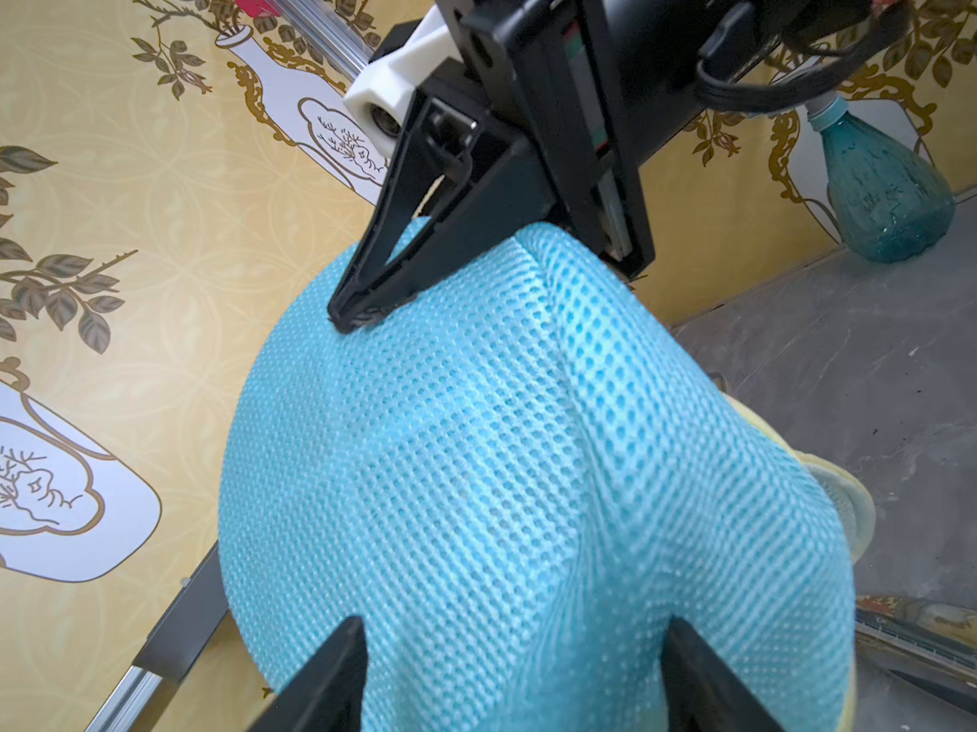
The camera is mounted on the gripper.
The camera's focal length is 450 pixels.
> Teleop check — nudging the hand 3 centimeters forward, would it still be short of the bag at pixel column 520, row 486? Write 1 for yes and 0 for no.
0
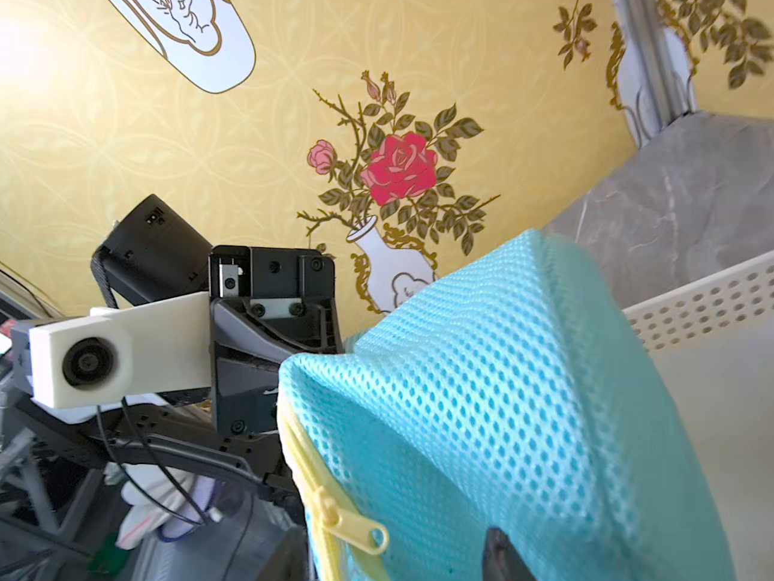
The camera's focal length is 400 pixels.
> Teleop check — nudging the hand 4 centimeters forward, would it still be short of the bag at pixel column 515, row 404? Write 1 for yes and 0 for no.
0
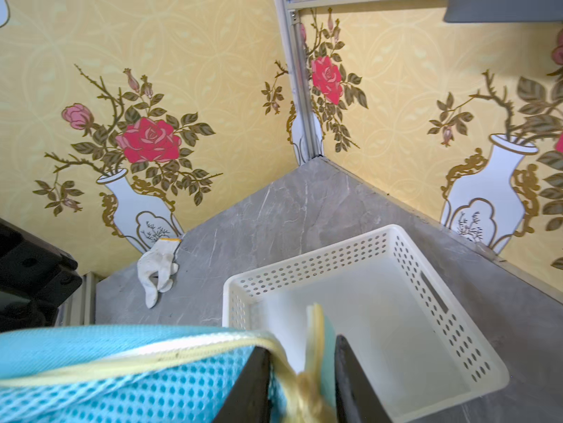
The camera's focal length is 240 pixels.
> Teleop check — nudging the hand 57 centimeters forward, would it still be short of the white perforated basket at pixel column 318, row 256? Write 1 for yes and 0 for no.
0
